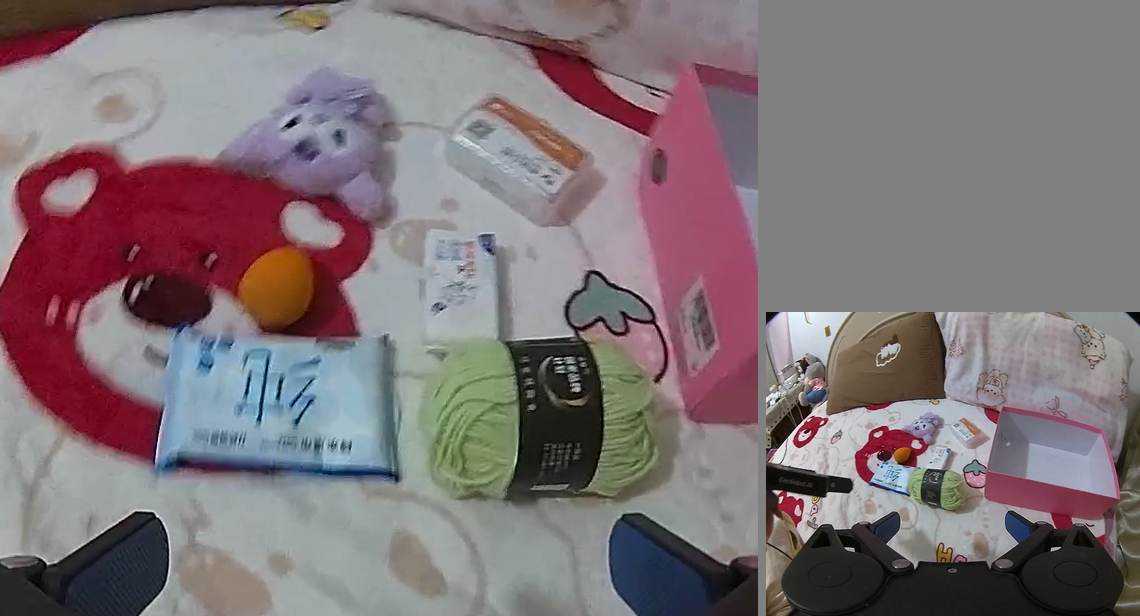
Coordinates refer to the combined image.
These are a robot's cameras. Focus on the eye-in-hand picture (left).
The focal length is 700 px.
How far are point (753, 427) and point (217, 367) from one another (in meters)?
0.320

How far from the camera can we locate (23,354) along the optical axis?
1.196 feet

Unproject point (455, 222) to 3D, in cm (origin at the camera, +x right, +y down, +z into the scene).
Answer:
(5.0, -5.5, 45.4)

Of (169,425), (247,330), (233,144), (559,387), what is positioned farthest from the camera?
(233,144)

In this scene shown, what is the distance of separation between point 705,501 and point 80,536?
338 mm

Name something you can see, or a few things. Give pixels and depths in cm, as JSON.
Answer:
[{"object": "purple plush", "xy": [318, 137], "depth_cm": 43.3}, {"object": "orange-edged case", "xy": [519, 158], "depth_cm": 44.6}, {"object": "small white box", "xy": [462, 277], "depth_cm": 41.0}, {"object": "blue tissue pack", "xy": [280, 408], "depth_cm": 35.4}, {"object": "green yarn ball", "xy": [539, 417], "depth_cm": 31.2}, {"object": "orange sponge", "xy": [277, 285], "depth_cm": 38.4}]

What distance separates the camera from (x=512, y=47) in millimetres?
546

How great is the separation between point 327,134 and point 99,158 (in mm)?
160

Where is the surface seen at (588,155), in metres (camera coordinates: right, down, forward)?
(0.141, -0.104, 0.455)

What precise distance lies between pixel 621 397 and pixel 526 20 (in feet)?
1.112

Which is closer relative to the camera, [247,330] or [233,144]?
[247,330]

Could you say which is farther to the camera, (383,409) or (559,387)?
(383,409)

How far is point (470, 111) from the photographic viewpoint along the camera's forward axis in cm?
46.5

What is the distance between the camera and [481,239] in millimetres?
425

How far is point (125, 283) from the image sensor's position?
0.400 meters

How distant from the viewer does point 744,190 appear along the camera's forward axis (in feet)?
1.620

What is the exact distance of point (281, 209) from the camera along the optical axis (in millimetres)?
443

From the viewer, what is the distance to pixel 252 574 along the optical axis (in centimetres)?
31.8
